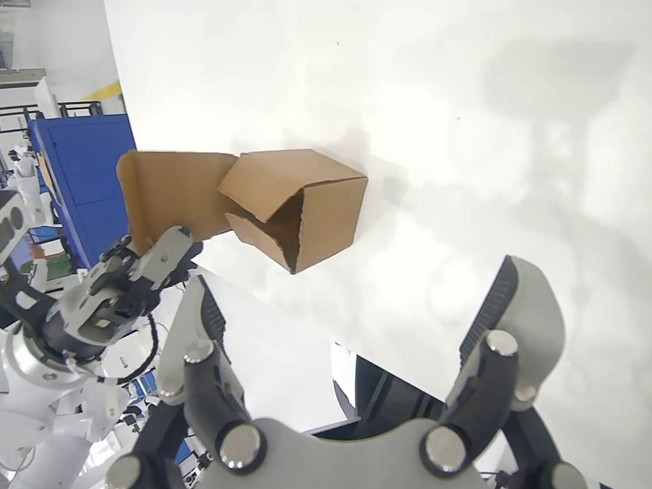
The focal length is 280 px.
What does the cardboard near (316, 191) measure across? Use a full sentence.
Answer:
In reality, the cardboard near (316, 191) is 0.13 m wide.
